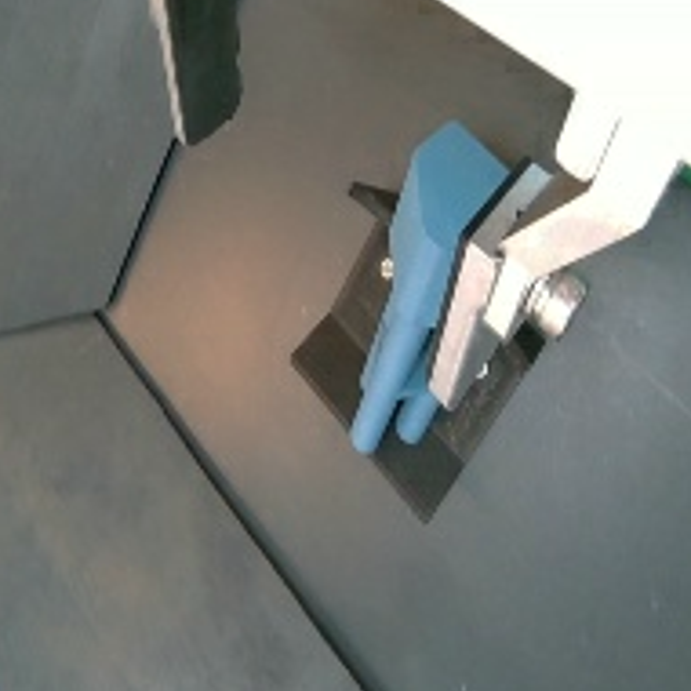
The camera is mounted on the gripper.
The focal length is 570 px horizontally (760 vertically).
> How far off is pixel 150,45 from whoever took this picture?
40.9cm.
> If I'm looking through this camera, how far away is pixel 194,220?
44.8cm.
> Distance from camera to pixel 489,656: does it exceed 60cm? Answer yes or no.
No.
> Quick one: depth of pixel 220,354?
45.0cm.
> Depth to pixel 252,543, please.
44.1cm.
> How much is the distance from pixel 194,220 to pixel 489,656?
32.2cm.
